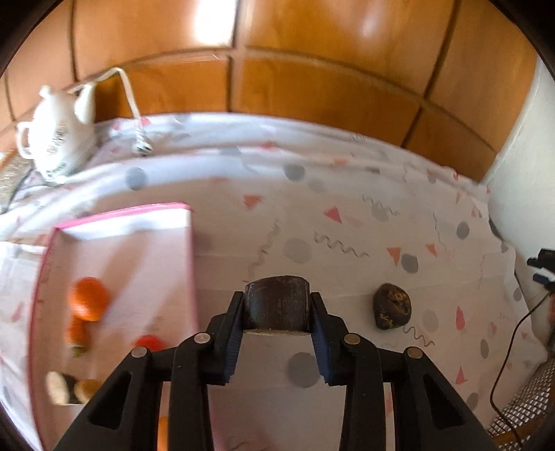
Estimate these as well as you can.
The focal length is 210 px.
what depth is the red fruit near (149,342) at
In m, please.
0.122 m

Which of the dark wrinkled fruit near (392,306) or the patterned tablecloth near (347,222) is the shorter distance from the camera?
the dark wrinkled fruit

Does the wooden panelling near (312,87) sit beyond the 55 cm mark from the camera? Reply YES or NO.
NO

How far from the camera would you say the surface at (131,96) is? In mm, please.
209 mm

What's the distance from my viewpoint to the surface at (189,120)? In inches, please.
12.9 in

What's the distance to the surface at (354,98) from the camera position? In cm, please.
32.4 cm

